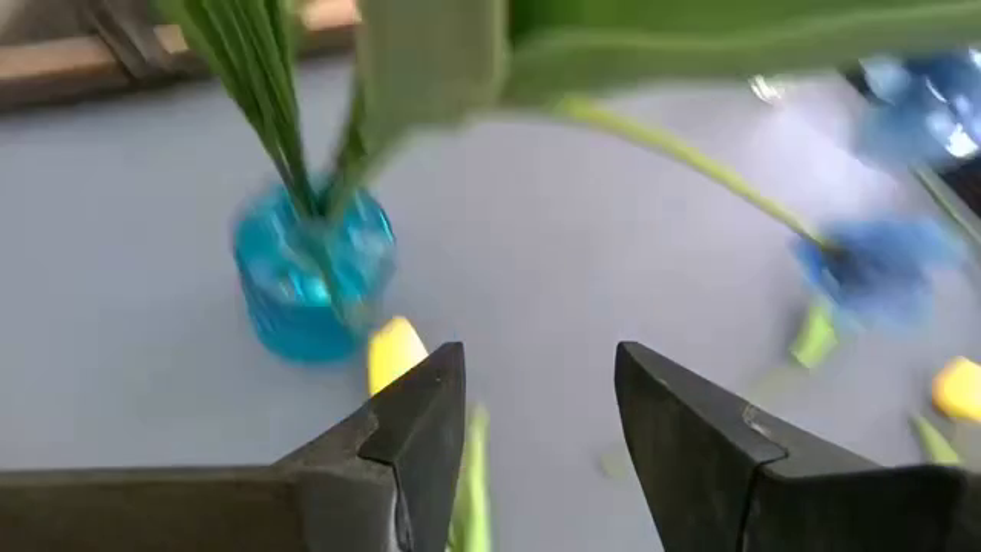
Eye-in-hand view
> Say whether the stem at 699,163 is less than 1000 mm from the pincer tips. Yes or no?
Yes.
